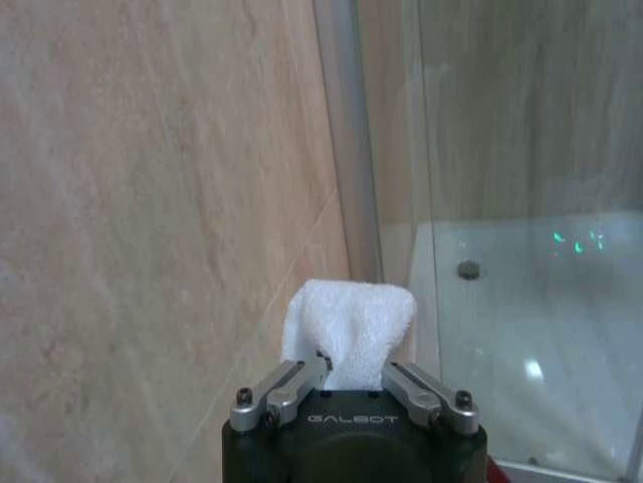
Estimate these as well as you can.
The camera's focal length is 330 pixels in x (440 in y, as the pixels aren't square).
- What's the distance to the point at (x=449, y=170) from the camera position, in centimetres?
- It's 43.0cm away.
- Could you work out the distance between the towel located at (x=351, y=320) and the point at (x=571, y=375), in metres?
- Close to 0.478m.
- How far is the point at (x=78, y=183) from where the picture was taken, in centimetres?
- It's about 13.6cm away.
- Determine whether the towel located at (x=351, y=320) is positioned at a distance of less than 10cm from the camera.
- no
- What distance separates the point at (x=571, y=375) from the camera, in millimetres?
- 478mm.
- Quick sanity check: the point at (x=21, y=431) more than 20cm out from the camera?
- no
